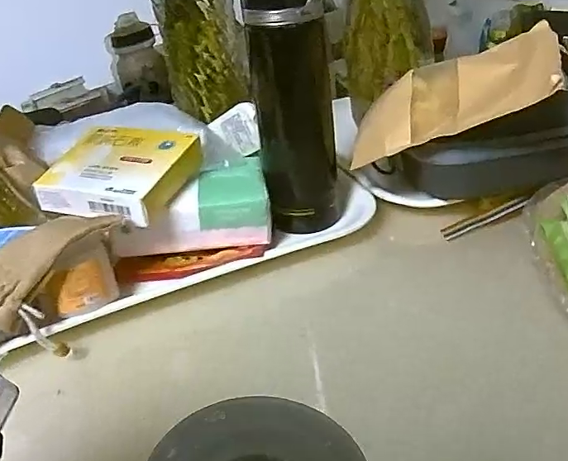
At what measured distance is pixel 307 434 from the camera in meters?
0.13

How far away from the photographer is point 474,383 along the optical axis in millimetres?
377

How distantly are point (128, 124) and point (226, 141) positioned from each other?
3.69 inches

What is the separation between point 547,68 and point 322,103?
18.5cm

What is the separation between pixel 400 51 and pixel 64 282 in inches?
17.62

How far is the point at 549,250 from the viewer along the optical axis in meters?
0.46

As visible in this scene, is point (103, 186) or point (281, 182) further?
point (281, 182)

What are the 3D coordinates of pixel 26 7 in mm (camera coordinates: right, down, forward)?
(-441, -418, 989)

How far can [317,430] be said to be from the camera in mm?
132

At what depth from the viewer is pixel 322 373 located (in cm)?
40.2

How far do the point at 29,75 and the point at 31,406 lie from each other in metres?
0.80

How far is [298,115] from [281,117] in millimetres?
14

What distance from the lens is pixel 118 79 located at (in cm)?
95.7

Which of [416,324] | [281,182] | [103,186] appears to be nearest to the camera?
[416,324]

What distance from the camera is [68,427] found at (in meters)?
0.38

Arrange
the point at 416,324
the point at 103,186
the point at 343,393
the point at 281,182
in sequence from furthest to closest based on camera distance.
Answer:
1. the point at 281,182
2. the point at 103,186
3. the point at 416,324
4. the point at 343,393

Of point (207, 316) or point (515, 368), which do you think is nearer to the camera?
point (515, 368)

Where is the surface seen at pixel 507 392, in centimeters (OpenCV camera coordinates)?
(14.4, 9.8, 36.7)

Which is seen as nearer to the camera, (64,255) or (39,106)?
(64,255)

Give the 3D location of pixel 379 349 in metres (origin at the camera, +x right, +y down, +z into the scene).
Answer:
(0.066, 0.080, 0.415)

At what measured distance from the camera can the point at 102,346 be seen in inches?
17.74

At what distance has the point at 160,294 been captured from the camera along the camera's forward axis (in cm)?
49.8

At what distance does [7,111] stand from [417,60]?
0.45 meters
